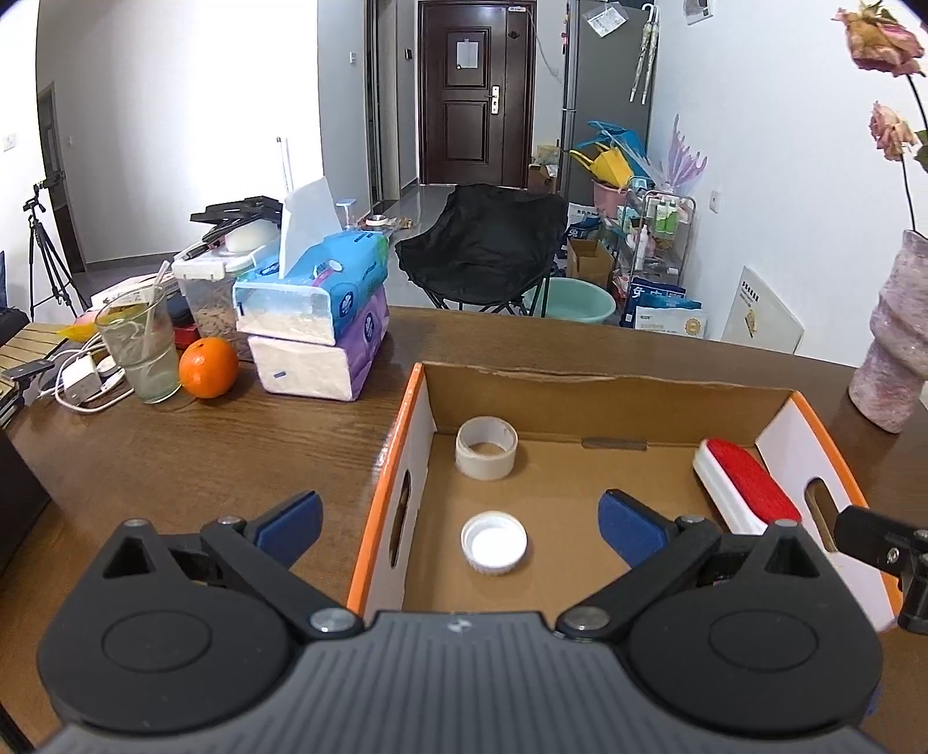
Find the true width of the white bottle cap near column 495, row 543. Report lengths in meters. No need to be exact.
My estimate is 0.04 m.
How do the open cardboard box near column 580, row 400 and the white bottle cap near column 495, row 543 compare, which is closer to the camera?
The white bottle cap is closer.
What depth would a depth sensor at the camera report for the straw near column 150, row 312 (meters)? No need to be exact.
The depth is 0.35 m.
